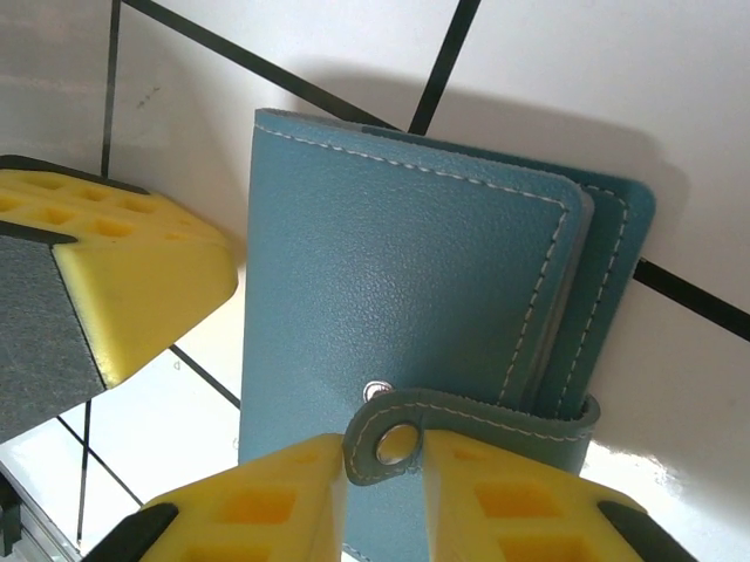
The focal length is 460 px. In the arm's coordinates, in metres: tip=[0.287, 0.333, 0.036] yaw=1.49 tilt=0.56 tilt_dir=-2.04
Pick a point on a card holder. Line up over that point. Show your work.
Card holder: at (423, 266)
Where the gripper would land: (384, 456)
Error right in the picture ≈ 0.005 m
Error up in the picture ≈ 0.039 m
Picture right, in the arm's axes = (cos(yaw), sin(yaw)) = (cos(1.49), sin(1.49)) = (0.081, 0.997)
Picture up, in the arm's axes = (-sin(yaw), cos(yaw)) = (-0.997, 0.081)
Move = error right × picture right + error up × picture up = 0.005 × (0.081, 0.997) + 0.039 × (-0.997, 0.081) = (-0.038, 0.008) m
Goal = tip + move = (0.287, 0.333) + (-0.038, 0.008) = (0.249, 0.341) m
Distance to move = √((-0.038)² + 0.008²) = 0.039 m
Already lined up (within 0.02 m)? 0.039 ≥ 0.02, so no
